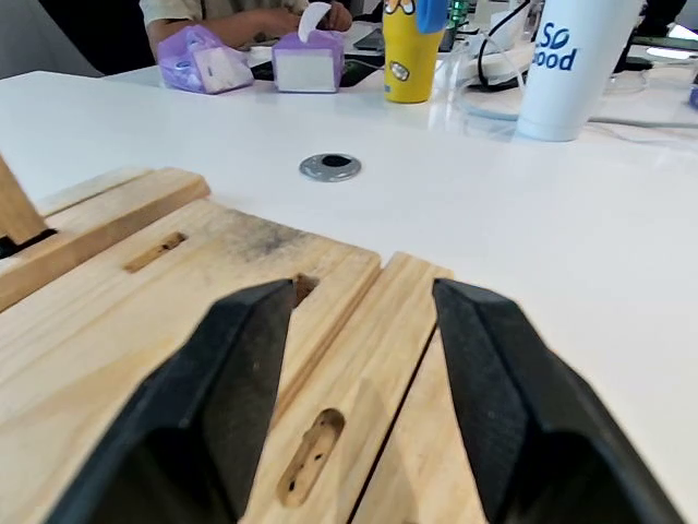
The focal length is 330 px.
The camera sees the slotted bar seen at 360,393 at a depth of 12.1 centimeters.
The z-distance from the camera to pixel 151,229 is 19.7 centimeters.
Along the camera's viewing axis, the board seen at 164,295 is 15.6 centimeters out.
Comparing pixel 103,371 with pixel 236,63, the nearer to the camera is pixel 103,371.
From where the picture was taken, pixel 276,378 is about 8.8 centimeters away.
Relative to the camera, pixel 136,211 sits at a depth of 20.7 centimeters.
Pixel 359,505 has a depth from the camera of 9.6 centimeters.
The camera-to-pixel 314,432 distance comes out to 11.3 centimeters.
